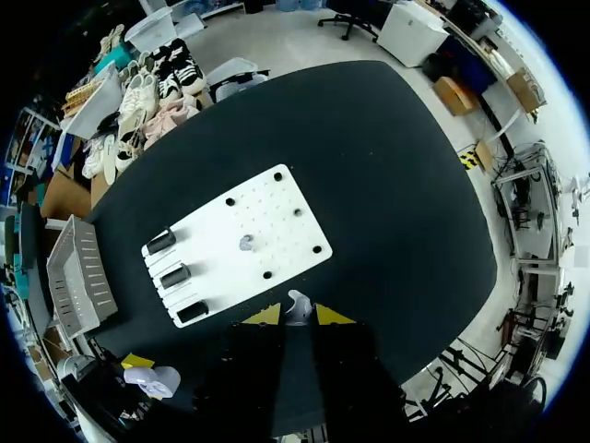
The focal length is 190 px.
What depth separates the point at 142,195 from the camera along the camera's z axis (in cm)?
27.9

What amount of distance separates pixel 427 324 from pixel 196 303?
1.385ft

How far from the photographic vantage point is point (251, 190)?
0.28 meters

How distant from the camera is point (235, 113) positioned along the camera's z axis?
0.29 m

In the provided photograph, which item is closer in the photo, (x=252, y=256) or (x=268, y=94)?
(x=252, y=256)

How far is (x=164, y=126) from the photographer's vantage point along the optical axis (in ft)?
1.46

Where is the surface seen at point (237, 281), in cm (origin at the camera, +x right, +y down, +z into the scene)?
(-9.2, 7.5, 27.4)

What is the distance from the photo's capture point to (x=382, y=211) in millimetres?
296

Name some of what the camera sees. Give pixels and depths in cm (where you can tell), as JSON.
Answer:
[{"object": "small pale earbud", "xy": [296, 304]}, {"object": "board", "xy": [277, 230], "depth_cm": 28.0}]

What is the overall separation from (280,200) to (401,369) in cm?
41.1

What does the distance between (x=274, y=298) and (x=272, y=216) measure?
0.12 metres

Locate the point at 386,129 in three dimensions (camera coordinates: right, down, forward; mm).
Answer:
(166, -193, 305)

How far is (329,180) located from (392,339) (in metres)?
0.30

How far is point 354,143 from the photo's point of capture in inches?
11.80

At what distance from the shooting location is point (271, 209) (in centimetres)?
28.1

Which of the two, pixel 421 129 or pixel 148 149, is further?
pixel 421 129

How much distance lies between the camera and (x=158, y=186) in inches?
11.06
